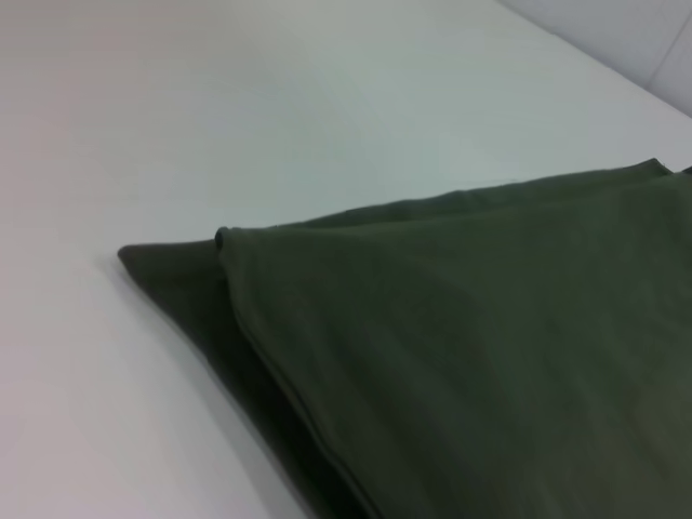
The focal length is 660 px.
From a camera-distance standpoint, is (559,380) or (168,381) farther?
(559,380)

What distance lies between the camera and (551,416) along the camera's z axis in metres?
0.285

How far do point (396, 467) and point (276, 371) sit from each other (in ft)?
0.191

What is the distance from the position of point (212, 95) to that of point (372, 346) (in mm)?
243

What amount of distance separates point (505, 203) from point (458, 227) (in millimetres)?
66

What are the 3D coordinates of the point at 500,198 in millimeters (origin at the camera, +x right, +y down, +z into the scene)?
(110, -44, 451)

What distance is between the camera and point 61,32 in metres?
0.455

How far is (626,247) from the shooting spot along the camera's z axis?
445 mm

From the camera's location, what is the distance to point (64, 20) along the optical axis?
475mm

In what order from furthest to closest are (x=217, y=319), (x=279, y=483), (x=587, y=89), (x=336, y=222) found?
(x=587, y=89)
(x=336, y=222)
(x=217, y=319)
(x=279, y=483)

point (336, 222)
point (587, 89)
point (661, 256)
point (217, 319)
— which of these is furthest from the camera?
point (587, 89)

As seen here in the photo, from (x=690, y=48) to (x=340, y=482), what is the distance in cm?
81.0

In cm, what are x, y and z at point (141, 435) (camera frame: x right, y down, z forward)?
(-6.6, 5.7, 22.1)

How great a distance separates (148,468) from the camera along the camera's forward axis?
0.211m

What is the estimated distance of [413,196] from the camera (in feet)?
1.373

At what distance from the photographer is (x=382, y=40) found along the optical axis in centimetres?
67.1

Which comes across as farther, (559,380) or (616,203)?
(616,203)

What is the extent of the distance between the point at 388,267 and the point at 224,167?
0.115 m

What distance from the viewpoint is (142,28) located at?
0.505 metres

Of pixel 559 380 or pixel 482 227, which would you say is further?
pixel 482 227

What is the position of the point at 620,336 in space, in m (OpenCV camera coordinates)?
(0.149, 0.039, 0.353)

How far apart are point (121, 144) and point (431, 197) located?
0.623 ft

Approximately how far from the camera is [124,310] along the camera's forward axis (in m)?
0.264
